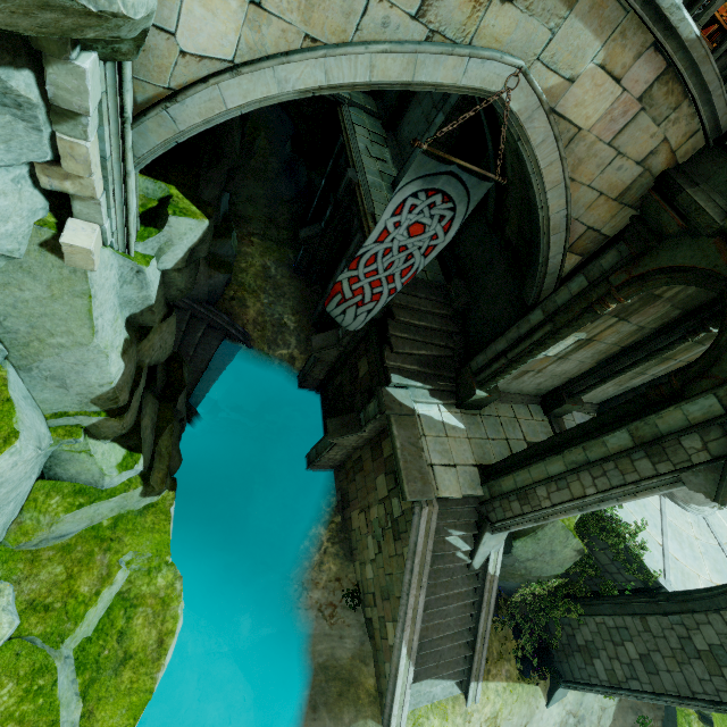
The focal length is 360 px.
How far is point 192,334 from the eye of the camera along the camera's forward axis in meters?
13.5

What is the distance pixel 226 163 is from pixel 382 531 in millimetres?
10981

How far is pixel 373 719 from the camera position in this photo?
9.23 meters

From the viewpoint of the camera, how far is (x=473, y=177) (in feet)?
20.0

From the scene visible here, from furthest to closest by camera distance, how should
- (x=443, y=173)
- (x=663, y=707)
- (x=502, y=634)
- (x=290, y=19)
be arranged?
1. (x=663, y=707)
2. (x=502, y=634)
3. (x=443, y=173)
4. (x=290, y=19)

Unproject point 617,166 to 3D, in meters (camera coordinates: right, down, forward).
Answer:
(4.60, -3.57, 6.59)

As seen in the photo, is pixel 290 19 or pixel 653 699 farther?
pixel 653 699

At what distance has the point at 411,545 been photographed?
29.9 feet

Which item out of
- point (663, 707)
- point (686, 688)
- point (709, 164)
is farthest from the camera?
point (663, 707)

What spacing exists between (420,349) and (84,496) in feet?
28.7

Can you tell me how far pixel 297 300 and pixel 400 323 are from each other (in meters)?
7.25

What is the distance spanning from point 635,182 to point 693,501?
13.4 m

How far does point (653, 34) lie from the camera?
16.0 feet

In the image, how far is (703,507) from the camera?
14.2 metres

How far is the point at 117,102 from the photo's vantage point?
429 cm

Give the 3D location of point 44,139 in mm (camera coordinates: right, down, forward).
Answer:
(-3513, -2474, 4008)

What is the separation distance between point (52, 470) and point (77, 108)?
646cm

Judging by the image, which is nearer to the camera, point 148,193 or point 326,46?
point 326,46

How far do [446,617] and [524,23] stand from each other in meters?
12.3

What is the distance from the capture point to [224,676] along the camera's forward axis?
984cm

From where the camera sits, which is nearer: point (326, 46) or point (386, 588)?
point (326, 46)

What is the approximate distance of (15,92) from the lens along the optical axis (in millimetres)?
3467

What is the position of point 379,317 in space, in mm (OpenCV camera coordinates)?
(525, -1466, 11586)
